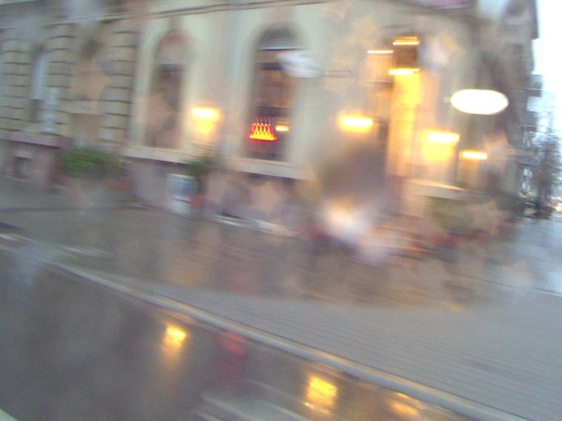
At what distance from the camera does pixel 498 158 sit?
23024mm

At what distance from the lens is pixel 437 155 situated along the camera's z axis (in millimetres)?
11867

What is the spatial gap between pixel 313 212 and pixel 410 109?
464 cm

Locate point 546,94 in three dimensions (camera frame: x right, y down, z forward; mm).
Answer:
(4978, -2101, 8883)

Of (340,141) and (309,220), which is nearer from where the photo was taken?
(309,220)

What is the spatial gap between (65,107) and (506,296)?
633 inches

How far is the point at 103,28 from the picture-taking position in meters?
17.4

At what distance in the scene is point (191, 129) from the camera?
14762 mm

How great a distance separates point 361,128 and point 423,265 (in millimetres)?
3297

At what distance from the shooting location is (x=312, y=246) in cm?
997

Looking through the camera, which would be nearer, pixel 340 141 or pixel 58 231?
pixel 58 231

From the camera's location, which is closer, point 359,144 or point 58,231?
point 58,231

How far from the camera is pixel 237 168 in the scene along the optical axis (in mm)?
13379

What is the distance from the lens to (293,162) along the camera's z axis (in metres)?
12.4

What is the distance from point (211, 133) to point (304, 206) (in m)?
3.79

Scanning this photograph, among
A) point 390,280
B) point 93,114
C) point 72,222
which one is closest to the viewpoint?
point 390,280

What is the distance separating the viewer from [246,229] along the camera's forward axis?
12649mm

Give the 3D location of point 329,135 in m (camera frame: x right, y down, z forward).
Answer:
(1.13, -1.67, 11.66)

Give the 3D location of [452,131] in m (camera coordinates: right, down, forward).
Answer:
(4.33, -1.92, 12.27)

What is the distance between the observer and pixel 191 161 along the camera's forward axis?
13.2m

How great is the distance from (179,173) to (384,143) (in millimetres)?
5907

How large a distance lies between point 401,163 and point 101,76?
35.6 ft

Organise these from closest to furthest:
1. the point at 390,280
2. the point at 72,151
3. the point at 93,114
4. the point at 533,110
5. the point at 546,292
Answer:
the point at 390,280
the point at 533,110
the point at 546,292
the point at 72,151
the point at 93,114
